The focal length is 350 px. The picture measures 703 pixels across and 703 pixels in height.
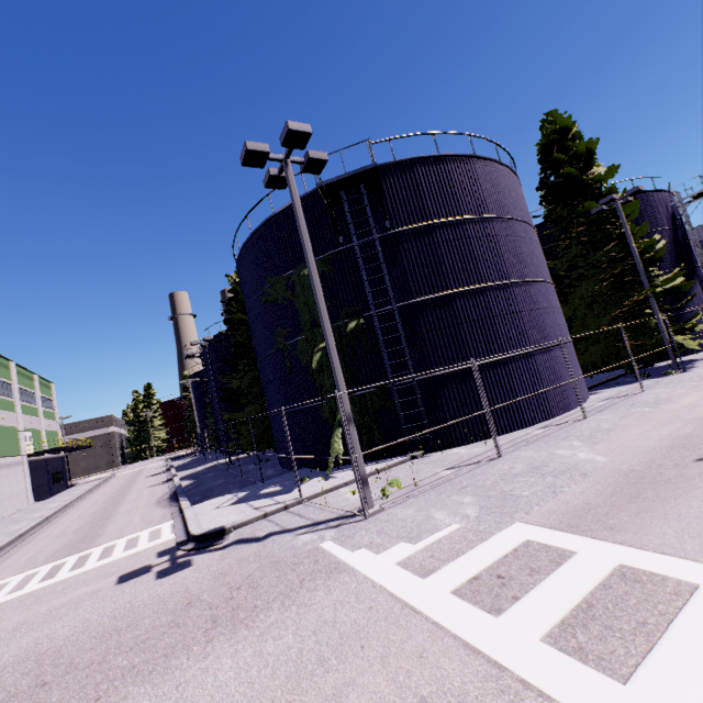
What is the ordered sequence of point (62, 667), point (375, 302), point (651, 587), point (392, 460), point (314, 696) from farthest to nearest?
point (375, 302) → point (392, 460) → point (62, 667) → point (651, 587) → point (314, 696)

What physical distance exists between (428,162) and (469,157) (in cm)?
219

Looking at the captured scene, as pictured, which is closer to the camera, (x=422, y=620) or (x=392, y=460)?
(x=422, y=620)

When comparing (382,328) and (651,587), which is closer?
(651,587)

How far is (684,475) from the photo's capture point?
690 cm

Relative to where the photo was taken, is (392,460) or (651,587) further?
(392,460)

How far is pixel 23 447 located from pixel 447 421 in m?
44.4

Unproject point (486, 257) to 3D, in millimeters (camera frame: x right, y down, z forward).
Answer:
(5811, -4056, 15180)

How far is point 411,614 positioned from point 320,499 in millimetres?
6764

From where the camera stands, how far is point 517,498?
7535mm

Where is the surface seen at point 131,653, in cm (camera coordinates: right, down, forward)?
(-347, 475, 554)

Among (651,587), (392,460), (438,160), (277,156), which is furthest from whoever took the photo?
(438,160)

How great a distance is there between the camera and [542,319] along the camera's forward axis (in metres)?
15.9

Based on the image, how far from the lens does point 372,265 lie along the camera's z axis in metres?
14.4

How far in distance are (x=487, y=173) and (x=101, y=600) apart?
66.3 feet

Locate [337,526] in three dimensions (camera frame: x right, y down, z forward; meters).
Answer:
(-0.33, 4.24, 8.50)

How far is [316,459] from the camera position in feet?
52.6

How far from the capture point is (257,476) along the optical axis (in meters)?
18.7

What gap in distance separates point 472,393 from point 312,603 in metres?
10.2

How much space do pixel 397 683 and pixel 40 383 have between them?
59.1m

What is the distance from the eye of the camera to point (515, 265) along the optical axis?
623 inches

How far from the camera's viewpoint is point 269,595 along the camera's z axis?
20.5 feet

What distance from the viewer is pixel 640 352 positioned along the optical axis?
20.8 meters
